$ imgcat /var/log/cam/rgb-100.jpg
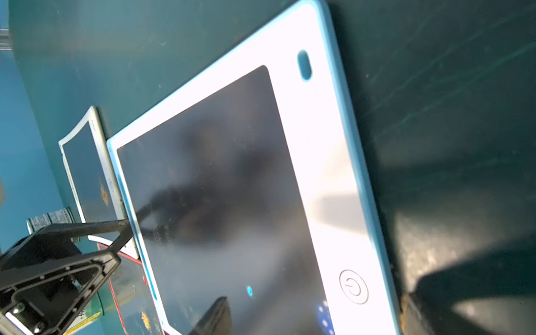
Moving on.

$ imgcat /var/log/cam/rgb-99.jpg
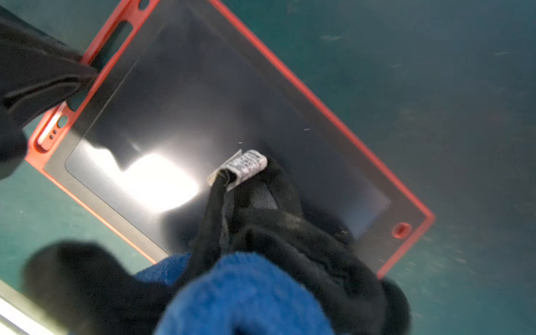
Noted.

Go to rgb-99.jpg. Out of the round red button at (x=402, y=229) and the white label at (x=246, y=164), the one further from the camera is the round red button.
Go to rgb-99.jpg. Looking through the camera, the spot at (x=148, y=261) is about 15.9 cm away.
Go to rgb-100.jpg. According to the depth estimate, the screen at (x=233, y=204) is 15.6 cm from the camera.
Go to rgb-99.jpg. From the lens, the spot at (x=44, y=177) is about 14.4 cm away.
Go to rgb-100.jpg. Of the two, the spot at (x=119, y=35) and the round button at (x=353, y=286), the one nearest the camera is the round button at (x=353, y=286).
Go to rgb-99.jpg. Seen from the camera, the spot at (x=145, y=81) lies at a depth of 13.9 cm.
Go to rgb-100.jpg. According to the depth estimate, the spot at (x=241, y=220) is 15.4 cm from the camera.
